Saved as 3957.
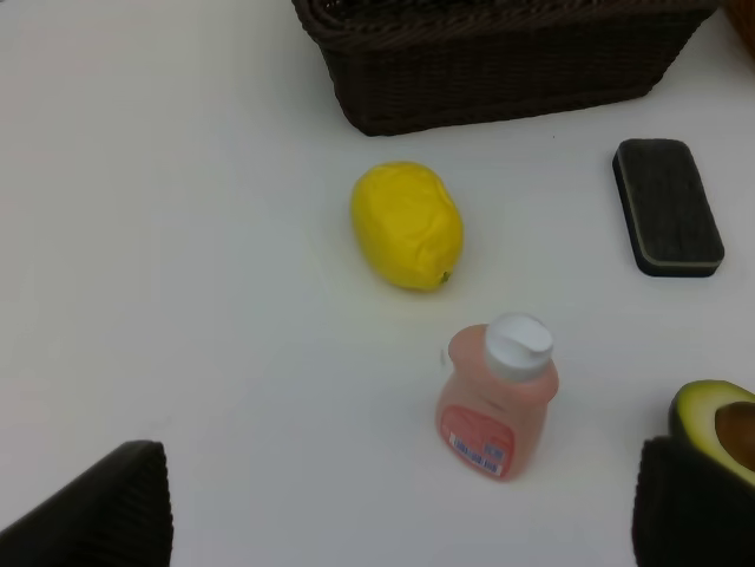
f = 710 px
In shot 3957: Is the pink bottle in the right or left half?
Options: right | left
right

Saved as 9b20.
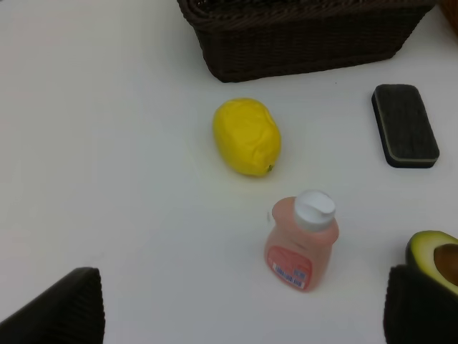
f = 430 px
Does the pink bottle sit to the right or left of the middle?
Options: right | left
right

